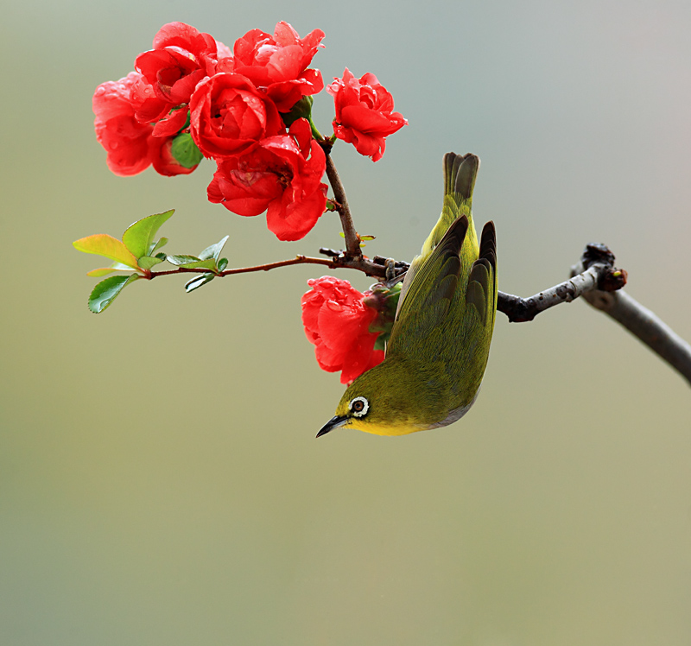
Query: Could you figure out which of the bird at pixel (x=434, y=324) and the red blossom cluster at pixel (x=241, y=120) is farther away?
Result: The bird
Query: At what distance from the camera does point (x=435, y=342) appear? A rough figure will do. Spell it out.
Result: Ten inches
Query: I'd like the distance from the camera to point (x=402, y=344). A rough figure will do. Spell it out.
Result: Ten inches
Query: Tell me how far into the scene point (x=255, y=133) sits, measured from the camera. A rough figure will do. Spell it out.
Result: Eight inches
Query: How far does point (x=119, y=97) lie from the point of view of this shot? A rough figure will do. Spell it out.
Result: Nine inches
